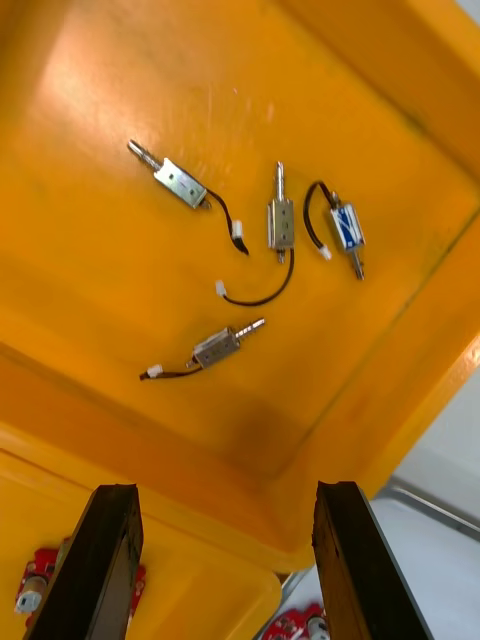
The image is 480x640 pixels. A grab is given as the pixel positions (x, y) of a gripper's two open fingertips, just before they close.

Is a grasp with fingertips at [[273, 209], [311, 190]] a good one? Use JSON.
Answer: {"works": false, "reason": "slips"}

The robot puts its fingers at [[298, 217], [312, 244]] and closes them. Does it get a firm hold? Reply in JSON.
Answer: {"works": false, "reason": "too_narrow"}

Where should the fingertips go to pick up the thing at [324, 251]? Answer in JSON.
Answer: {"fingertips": [[289, 246], [325, 224]]}

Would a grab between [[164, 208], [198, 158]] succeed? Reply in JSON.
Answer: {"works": true}

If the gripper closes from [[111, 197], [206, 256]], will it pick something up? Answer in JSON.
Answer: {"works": false, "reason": "misses"}

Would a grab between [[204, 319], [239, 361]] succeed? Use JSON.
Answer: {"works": true}

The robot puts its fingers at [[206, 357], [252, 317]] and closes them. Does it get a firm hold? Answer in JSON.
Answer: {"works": false, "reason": "too_narrow"}

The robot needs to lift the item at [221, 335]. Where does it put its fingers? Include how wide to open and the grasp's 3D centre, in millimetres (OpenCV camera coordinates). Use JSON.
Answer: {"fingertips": [[217, 316], [242, 357]], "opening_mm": 36, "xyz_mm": [0, 19, 272]}

